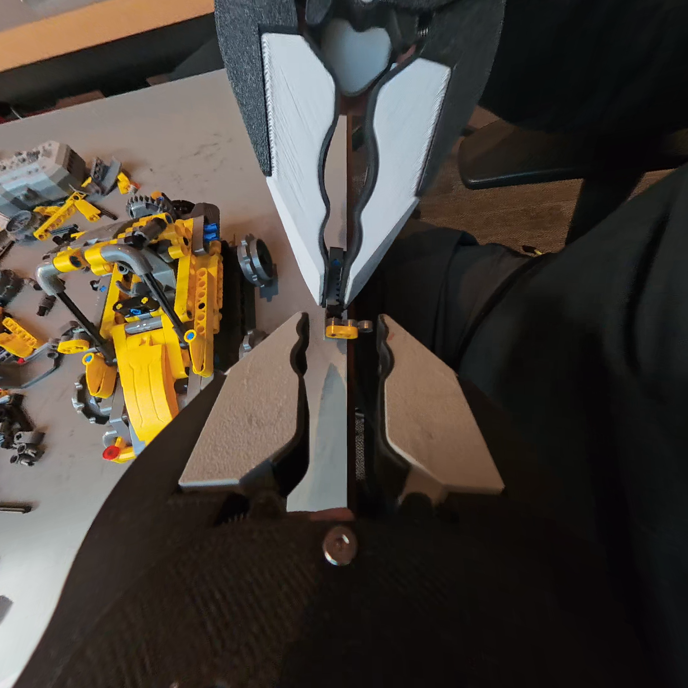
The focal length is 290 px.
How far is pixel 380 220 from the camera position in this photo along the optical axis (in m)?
0.125

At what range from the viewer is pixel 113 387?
0.570ft

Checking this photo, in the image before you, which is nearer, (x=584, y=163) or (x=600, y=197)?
(x=584, y=163)

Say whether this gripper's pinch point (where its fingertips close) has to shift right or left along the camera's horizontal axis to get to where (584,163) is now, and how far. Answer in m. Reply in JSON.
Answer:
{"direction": "right", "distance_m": 0.218}

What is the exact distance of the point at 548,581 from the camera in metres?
0.048

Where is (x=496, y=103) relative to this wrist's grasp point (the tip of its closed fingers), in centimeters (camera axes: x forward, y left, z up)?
(5.9, -11.2, 16.1)

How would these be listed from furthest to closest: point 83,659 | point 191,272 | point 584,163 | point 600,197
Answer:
point 600,197 > point 584,163 > point 191,272 > point 83,659

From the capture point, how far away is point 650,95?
197mm

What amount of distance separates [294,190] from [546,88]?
0.692 feet

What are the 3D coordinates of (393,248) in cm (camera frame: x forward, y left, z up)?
(32.8, -5.7, 10.8)

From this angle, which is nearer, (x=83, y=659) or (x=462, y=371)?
(x=83, y=659)

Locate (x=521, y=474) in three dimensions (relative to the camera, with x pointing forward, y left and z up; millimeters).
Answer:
(65, -40, -29)

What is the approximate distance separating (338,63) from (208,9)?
0.383 metres

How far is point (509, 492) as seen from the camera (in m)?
0.062

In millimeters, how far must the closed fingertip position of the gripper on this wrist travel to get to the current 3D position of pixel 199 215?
139

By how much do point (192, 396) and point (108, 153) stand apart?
38.4 cm

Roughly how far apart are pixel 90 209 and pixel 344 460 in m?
0.369

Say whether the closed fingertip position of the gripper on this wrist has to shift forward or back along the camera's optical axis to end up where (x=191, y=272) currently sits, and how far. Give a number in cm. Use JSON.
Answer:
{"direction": "forward", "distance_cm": 3.0}

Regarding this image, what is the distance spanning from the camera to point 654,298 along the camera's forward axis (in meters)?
0.116

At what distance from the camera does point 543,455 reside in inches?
5.46

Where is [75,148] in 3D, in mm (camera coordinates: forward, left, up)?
(375, 349, 254)

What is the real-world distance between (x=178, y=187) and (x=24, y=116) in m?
0.493

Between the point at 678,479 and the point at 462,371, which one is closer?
the point at 678,479

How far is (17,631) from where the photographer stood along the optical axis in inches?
6.59

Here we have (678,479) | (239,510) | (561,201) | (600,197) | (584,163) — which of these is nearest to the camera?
(239,510)

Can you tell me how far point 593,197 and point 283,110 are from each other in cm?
40.4

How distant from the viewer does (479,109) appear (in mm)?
1217
